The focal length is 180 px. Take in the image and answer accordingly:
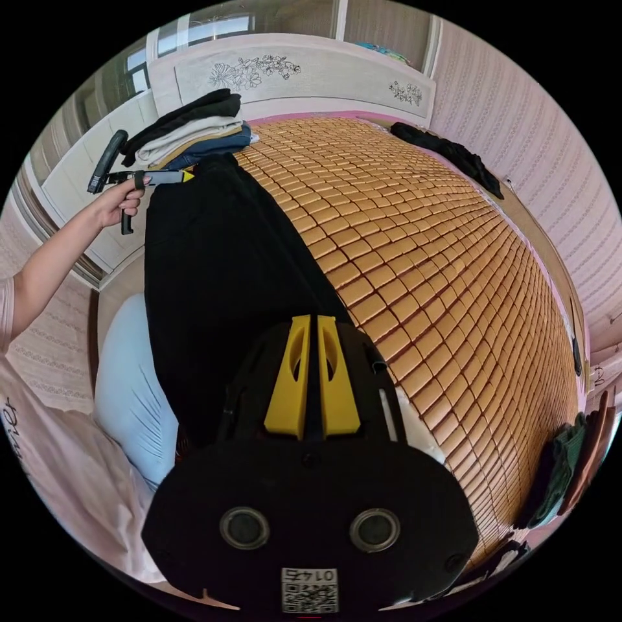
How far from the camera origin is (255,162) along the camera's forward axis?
0.316 meters

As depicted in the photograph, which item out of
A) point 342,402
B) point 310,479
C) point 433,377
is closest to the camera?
point 310,479

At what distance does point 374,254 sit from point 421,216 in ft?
0.561

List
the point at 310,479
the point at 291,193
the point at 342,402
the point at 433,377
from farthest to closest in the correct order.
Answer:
the point at 291,193 → the point at 433,377 → the point at 342,402 → the point at 310,479

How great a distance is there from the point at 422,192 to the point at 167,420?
0.686 metres

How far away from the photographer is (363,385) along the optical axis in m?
0.072

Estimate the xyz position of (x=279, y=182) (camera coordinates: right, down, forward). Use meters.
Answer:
(-0.061, -0.246, 0.278)

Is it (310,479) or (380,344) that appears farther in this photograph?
(380,344)

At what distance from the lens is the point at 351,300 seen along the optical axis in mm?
199

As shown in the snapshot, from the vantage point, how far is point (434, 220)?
0.899 ft

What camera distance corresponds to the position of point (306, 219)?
9.46 inches

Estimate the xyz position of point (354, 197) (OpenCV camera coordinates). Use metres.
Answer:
(0.072, -0.204, 0.268)

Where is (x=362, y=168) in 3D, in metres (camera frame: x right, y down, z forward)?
(0.113, -0.335, 0.323)

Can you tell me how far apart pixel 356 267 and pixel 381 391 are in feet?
0.567

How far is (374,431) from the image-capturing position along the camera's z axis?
0.055 metres

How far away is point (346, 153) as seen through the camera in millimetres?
351

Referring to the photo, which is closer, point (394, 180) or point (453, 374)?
point (453, 374)

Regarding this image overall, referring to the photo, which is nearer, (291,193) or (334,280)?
(334,280)

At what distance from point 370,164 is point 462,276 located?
0.333m

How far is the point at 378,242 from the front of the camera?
9.16 inches

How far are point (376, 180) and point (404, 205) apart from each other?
88 mm

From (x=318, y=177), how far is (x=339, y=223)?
0.142m

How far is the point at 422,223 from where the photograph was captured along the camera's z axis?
266 millimetres
